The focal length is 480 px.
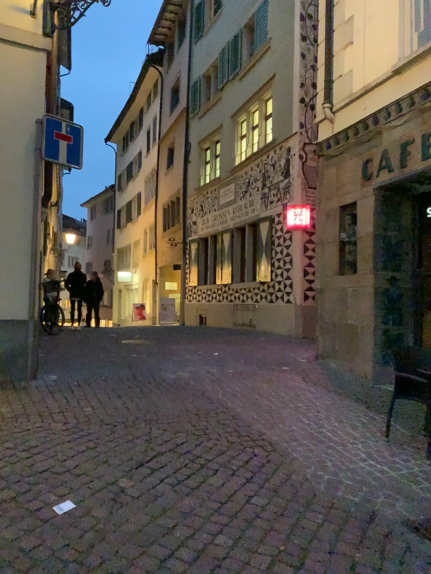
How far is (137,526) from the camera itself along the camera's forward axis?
8.12ft

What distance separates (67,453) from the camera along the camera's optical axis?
3.31 meters

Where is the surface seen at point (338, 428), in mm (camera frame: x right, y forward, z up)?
(1123, 4309, -1334)

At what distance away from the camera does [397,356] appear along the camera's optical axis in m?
4.07

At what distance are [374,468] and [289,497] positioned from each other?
885 millimetres

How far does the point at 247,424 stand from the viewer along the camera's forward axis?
4352 millimetres

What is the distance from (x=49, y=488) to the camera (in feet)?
9.08

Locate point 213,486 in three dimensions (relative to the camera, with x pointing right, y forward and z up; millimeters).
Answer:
(-9, 3033, -1310)

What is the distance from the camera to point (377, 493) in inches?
122

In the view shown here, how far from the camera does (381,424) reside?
4445 mm

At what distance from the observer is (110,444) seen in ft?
11.7

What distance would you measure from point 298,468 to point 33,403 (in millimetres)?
2491

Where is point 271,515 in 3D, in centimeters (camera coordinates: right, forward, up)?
(33, 273, -135)

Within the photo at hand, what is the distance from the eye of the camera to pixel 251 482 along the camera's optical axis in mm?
3152
